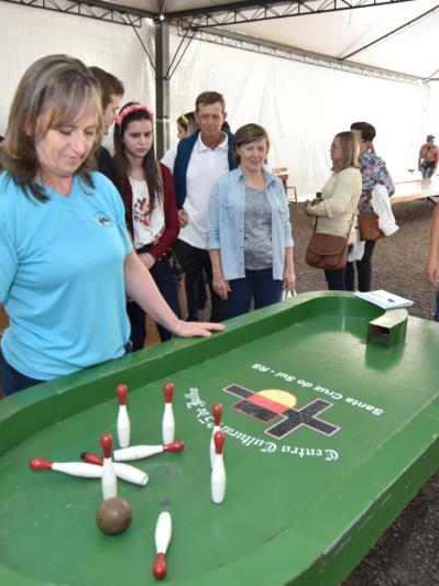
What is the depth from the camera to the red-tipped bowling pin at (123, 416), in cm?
143.8
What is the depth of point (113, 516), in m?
1.130
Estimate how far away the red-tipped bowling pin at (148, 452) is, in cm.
140.3
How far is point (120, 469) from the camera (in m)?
1.306
